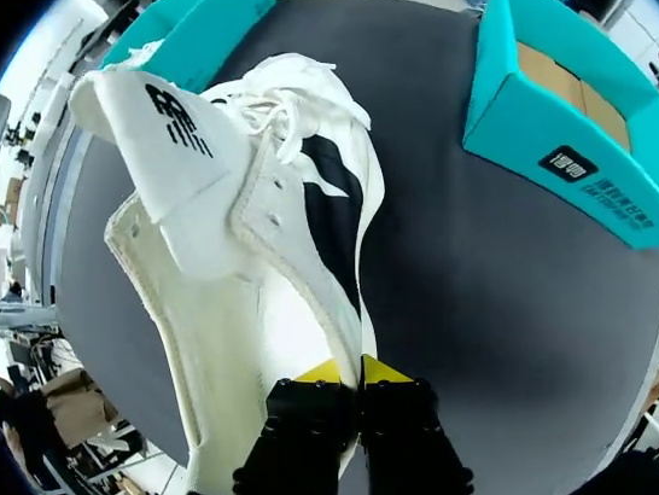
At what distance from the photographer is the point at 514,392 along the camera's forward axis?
0.699ft

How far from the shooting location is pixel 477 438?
0.709ft

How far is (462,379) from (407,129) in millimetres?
297

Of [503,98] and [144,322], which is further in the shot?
[144,322]

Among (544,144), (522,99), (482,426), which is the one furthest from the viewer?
(482,426)

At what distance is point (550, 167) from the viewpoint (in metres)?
0.18

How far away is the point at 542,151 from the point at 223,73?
0.46m

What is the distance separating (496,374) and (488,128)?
27.3cm

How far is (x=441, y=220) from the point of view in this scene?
0.25m

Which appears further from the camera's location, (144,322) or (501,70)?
(144,322)

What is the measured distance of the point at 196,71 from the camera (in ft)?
0.94

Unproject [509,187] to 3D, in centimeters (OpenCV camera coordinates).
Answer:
(20.7, -7.4, 23.5)

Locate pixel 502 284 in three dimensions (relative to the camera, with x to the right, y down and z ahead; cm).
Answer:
(19.0, 3.9, 23.0)

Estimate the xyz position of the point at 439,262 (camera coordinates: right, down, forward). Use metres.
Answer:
(0.115, 0.015, 0.247)

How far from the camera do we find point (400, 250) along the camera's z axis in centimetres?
25.6

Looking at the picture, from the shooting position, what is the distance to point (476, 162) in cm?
24.5

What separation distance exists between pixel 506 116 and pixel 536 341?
255 mm

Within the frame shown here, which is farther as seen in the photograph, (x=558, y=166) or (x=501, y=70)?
(x=558, y=166)

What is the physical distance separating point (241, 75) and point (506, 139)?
0.38m

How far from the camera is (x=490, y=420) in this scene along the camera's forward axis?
0.22m

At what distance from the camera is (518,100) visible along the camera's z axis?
0.446ft

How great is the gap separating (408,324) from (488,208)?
15.7 centimetres

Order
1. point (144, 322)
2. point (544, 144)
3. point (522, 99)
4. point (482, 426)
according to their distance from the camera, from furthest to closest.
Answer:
point (144, 322)
point (482, 426)
point (544, 144)
point (522, 99)
